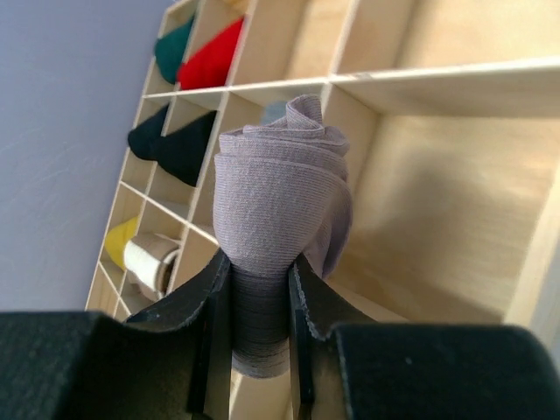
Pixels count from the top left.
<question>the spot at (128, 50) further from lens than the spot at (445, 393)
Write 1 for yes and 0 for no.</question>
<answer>1</answer>
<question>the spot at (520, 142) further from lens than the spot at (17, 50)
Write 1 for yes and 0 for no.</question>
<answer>0</answer>
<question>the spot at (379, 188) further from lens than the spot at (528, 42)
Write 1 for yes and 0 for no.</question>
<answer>1</answer>
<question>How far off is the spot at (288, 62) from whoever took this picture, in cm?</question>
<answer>28.4cm</answer>
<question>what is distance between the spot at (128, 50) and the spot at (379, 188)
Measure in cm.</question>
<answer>39.1cm</answer>
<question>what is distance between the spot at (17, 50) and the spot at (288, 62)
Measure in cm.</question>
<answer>30.6cm</answer>
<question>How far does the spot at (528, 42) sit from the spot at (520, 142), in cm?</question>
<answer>4.6cm</answer>
